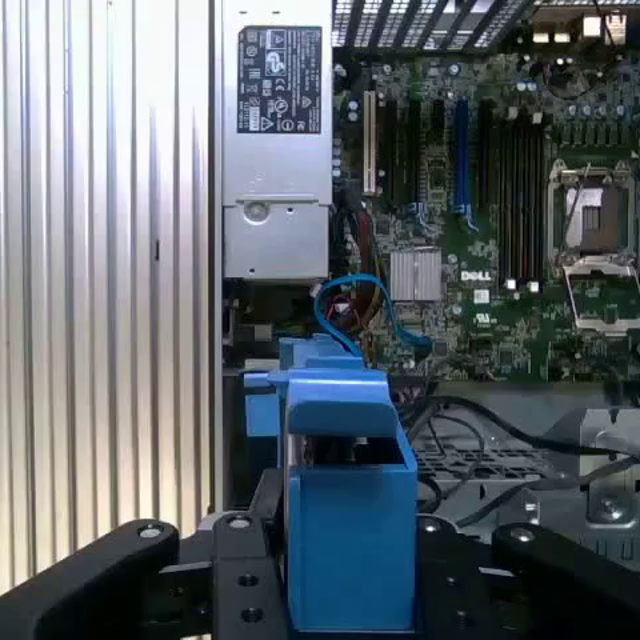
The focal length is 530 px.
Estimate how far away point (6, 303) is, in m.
0.481
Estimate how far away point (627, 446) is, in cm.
38.2
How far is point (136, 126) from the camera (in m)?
0.479
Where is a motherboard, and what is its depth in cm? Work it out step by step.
Position in the image: (526, 199)
Endpoints: (514, 379), (519, 55)
Size in pixels = √((519 - 514)² + (379 - 55)²) = 324 px
True size ≈ 28.0 cm
Distance = focal length × true size / size in pixels = 530 × 28.0 / 324 = 45.8 cm
